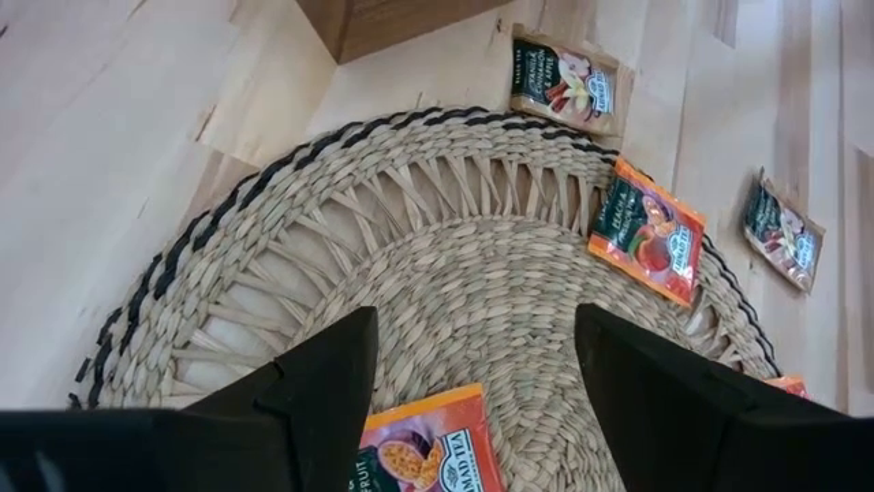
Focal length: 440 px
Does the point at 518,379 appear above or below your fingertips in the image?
below

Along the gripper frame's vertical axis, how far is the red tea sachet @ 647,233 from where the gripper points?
down 0.9 inches

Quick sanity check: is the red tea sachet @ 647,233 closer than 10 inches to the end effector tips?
yes

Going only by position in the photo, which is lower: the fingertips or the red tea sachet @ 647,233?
the fingertips

